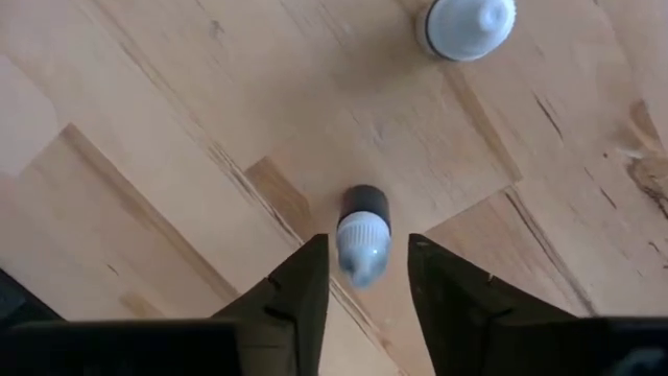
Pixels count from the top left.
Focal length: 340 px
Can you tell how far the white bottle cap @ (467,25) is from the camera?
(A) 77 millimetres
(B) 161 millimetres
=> (A) 77 millimetres
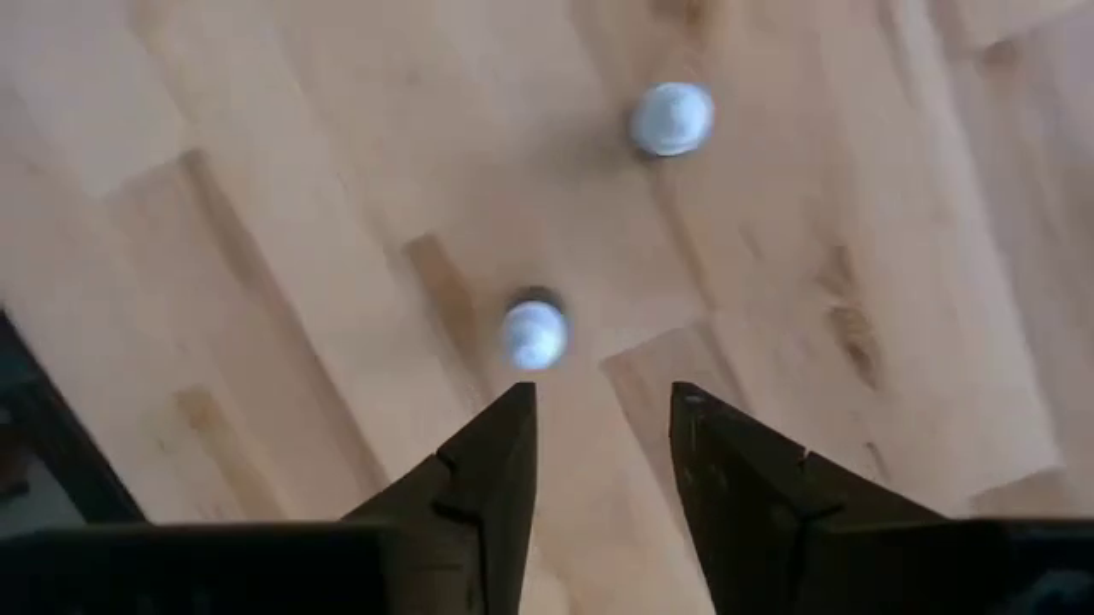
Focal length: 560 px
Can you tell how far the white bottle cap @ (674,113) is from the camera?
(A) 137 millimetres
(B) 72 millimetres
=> (A) 137 millimetres
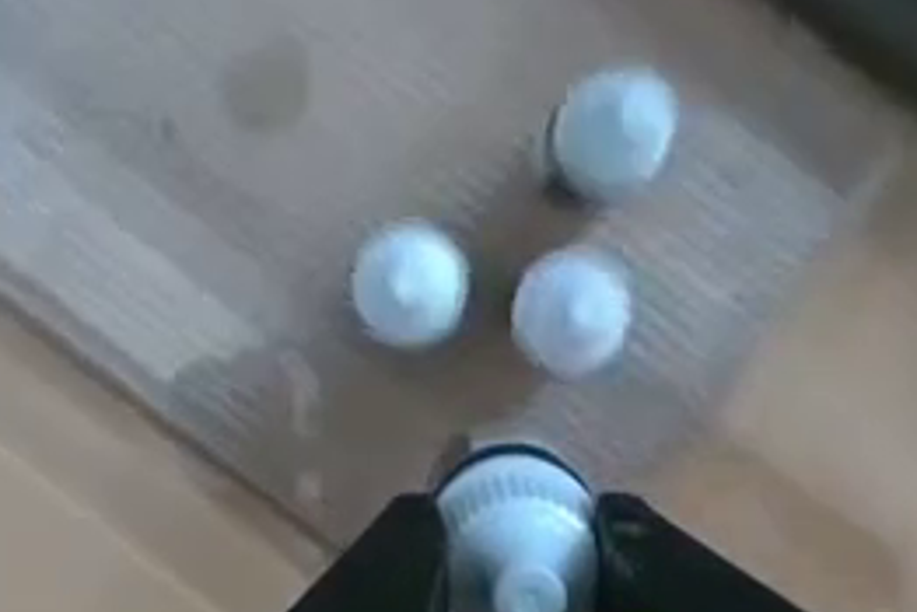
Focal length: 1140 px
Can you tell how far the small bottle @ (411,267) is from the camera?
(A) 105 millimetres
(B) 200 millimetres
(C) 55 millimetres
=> (B) 200 millimetres
